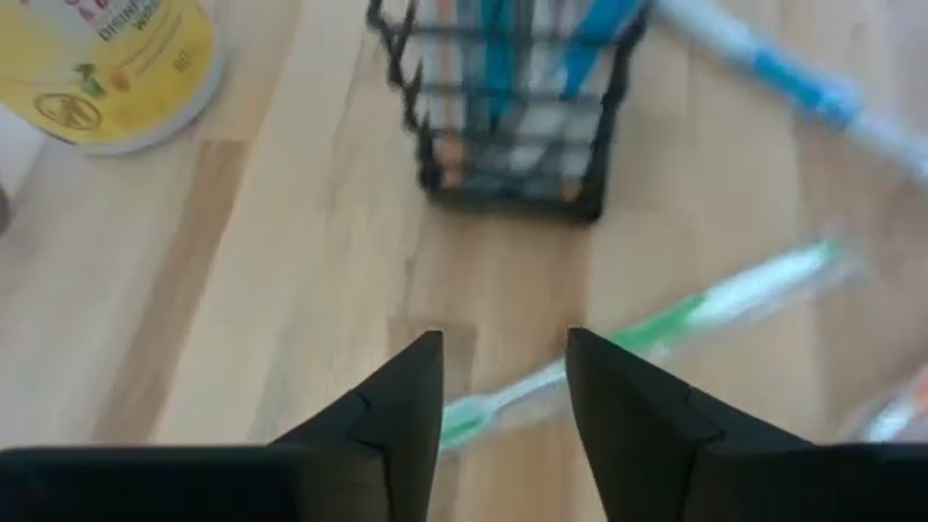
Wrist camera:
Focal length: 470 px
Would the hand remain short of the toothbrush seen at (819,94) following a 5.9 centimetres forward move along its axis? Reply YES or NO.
YES.
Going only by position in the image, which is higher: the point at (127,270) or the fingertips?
The point at (127,270).
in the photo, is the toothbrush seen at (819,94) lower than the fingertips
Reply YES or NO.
NO.
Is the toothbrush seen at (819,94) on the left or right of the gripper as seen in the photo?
right
